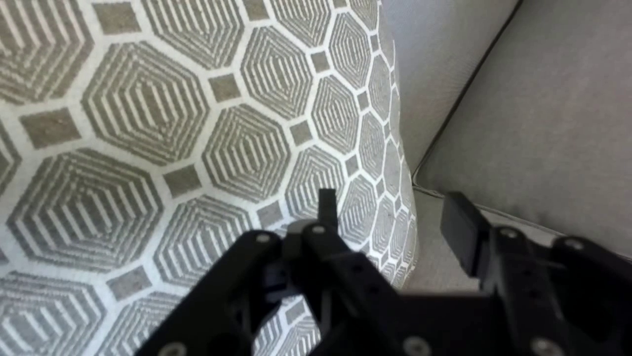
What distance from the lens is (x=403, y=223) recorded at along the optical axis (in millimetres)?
310

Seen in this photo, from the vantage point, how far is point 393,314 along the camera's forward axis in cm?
7.7

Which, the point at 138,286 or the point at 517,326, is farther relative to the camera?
the point at 138,286

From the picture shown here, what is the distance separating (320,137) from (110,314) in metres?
0.127

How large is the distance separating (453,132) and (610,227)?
240 millimetres

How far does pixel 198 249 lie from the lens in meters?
0.163

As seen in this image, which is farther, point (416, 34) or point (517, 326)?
point (416, 34)

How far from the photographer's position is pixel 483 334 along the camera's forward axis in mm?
83

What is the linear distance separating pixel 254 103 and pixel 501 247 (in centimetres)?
11.9

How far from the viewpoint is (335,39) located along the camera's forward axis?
21.2cm

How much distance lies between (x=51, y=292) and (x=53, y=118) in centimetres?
6.2

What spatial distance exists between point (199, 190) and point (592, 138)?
487 mm

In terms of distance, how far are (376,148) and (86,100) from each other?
176mm

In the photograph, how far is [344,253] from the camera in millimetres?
104

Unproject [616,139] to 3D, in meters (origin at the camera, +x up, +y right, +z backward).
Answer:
(0.047, 0.352, -0.429)

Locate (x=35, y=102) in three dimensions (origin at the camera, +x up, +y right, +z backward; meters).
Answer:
(0.025, -0.092, -0.117)

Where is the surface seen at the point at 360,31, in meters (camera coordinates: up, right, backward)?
(0.093, 0.026, -0.229)

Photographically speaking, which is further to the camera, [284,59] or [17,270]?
[284,59]

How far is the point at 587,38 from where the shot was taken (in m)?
0.519

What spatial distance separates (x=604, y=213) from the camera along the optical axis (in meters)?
0.418

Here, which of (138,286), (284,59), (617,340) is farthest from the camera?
(284,59)

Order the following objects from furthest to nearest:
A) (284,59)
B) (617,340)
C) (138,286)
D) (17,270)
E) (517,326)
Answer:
(284,59) → (138,286) → (17,270) → (617,340) → (517,326)

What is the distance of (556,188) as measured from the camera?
0.449 meters
